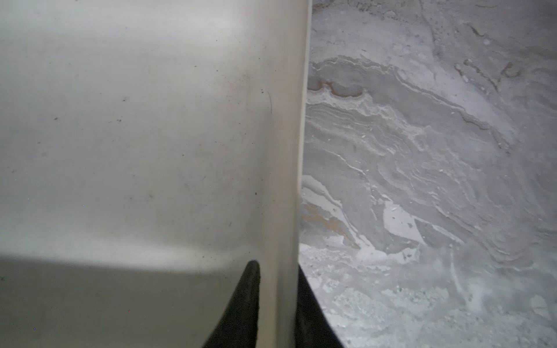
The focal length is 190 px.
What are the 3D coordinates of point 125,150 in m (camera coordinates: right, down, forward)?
(-0.108, -0.009, 0.142)

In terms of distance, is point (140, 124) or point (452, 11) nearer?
point (140, 124)

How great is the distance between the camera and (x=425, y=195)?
14.8 cm

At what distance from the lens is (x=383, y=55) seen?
0.168m

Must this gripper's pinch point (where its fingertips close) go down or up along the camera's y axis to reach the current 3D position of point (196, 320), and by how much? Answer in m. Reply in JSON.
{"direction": "down", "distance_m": 0.048}

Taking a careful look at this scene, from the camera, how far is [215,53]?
15.5 cm

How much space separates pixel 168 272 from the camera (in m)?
0.135

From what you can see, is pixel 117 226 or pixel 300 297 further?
pixel 117 226

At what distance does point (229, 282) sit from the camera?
0.135m

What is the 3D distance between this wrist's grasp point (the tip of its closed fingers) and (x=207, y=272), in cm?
6.5

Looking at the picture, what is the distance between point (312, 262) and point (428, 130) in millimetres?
135

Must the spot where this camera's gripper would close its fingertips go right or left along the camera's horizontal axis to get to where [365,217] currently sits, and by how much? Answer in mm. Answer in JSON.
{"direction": "right", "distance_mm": 68}

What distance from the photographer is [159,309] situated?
0.432 feet

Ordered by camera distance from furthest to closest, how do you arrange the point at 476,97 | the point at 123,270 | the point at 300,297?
1. the point at 476,97
2. the point at 123,270
3. the point at 300,297

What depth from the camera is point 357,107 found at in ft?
0.523

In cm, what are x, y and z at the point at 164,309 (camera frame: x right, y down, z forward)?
(-7.4, 9.2, 13.2)

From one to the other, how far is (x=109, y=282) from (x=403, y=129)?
0.240m

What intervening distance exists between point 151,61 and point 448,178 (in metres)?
0.245

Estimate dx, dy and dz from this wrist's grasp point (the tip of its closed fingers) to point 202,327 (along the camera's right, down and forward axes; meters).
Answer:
(-0.047, 0.052, 0.036)

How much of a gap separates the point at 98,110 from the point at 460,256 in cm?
28.4

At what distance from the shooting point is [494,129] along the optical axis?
160 mm

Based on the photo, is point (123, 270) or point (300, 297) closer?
point (300, 297)

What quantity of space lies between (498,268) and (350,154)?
13.0 cm

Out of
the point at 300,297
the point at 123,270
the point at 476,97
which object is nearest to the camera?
the point at 300,297

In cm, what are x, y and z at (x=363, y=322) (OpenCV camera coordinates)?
(6.1, 10.1, 13.3)

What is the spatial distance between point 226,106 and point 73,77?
11.5 centimetres

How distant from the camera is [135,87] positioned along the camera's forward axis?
0.484 ft
